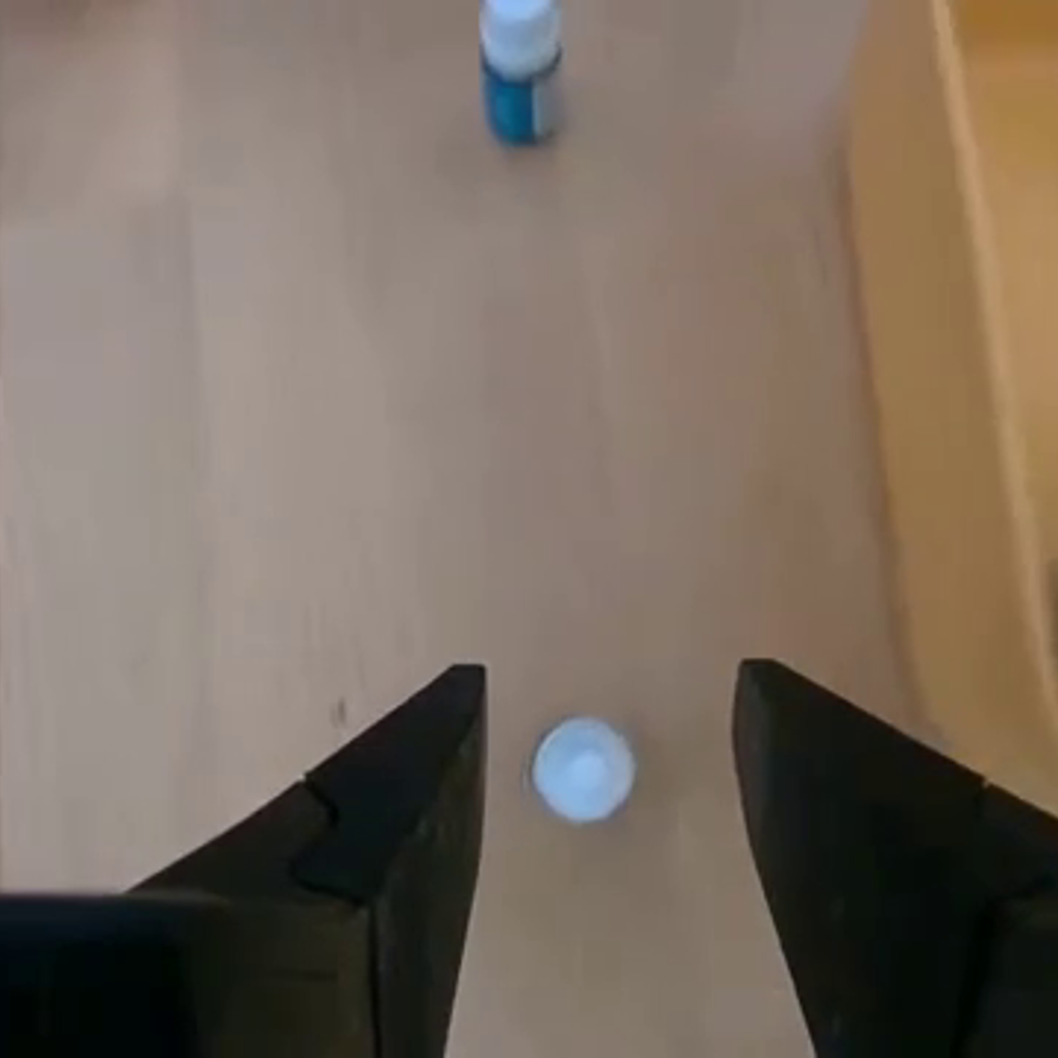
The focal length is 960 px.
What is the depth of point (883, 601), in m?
0.210
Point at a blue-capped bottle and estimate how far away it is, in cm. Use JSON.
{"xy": [521, 69], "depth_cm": 21.4}
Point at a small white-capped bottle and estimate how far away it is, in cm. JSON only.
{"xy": [583, 771], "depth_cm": 16.2}
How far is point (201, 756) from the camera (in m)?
0.202
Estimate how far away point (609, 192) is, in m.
0.237
